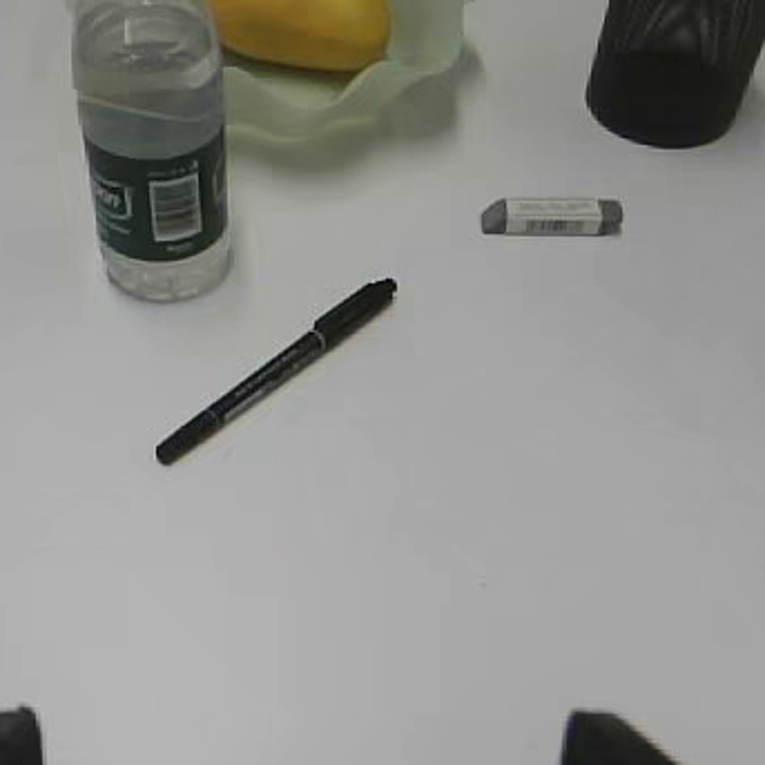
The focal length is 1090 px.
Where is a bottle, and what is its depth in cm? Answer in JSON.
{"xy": [146, 54], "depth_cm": 41.6}
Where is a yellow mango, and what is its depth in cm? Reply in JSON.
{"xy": [324, 34], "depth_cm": 57.1}
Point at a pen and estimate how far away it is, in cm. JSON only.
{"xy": [340, 324], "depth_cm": 47.9}
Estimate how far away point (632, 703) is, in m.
0.383
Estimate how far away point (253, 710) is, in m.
0.381
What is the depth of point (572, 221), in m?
0.519
